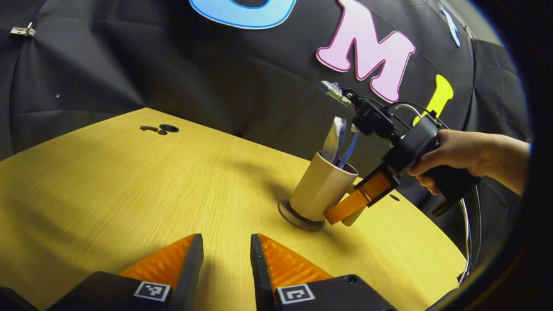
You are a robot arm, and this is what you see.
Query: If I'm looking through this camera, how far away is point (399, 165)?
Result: 228 mm
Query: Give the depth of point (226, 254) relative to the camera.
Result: 178 mm
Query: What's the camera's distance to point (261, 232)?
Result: 239 mm
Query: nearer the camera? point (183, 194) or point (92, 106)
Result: point (183, 194)
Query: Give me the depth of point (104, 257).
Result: 99 mm
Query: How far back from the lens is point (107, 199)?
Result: 158 mm
